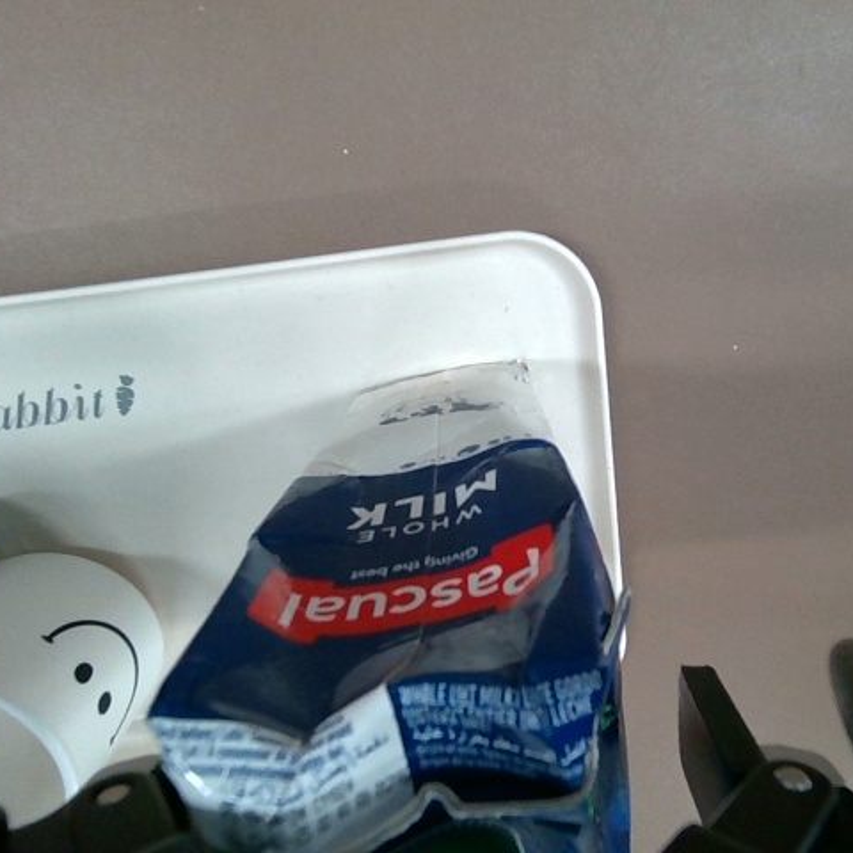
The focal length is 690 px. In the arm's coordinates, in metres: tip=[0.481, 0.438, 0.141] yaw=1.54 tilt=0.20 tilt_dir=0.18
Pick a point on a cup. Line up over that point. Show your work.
Cup: at (52, 635)
Going straight down, the gripper lands at: (478, 466)
Offset right in the image ~ -0.159 m
Offset up in the image ~ -0.042 m
Image right, in the arm's axes = (cos(yaw), sin(yaw)) = (cos(1.54), sin(1.54)) = (0.031, 1.000)
Image up, in the arm's axes = (-sin(yaw), cos(yaw)) = (-1.000, 0.031)
Move = offset right * image right + offset up * image up = -0.159 * (0.031, 1.000) + (-0.042) * (-1.000, 0.031) = (0.037, -0.160) m
New position = tip + move = (0.481, 0.438) + (0.037, -0.160) = (0.518, 0.278) m
Length of the move = sqrt(0.037**2 + (-0.160)**2) = 0.164 m
Lined up to begin with (within 0.02 m)? 0.164 >= 0.02, so no
